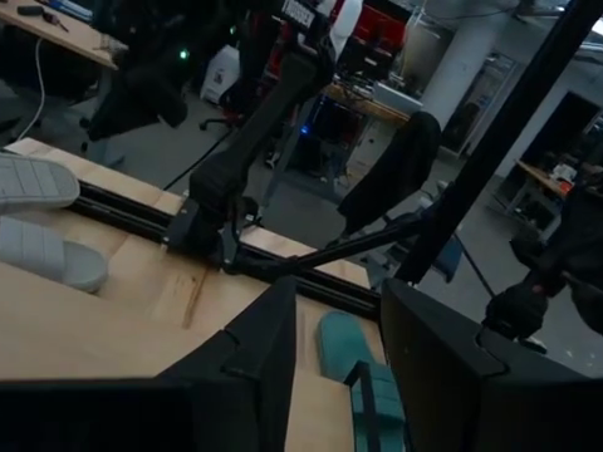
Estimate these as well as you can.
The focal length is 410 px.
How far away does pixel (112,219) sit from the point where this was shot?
68.9 centimetres

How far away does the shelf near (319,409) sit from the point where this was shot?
35.1 centimetres

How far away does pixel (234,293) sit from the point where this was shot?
67.9 centimetres

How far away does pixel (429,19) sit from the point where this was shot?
449.1 centimetres

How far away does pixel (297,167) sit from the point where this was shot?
313.7 centimetres

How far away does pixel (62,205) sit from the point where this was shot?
63.0 centimetres

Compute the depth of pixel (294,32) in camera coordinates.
61.7 centimetres

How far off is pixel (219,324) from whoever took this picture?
60.3 centimetres

